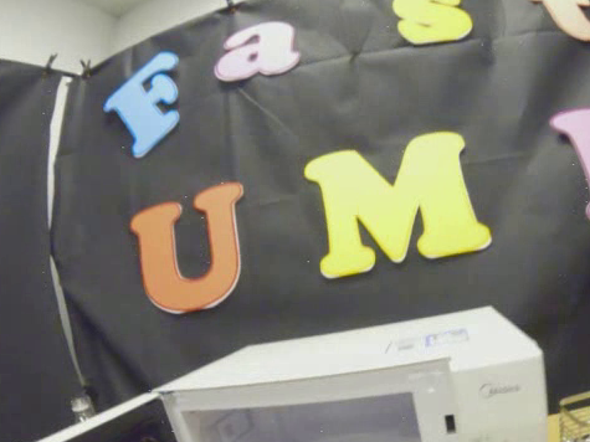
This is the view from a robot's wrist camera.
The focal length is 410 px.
Tell me whether the surface at column 302, row 423 is closer to the camera than the surface at column 498, row 111. True or false?
true
Can you estimate how far the surface at column 535, row 246 is from the surface at column 138, row 241 (cm)? Digits only.
87.9
Work out how far the surface at column 589, row 164 is from the camera's viewpoint. [cm] Digits only.
65.3
Between the surface at column 138, row 241 and the surface at column 319, row 379, which is at greater depth?
surface at column 138, row 241
Depth of the surface at column 457, row 88 from the viewer (cm)? Digits only.
81.1
Looking at this photo, what's the depth of the surface at column 535, row 246 (cm)? Digits only.
67.1
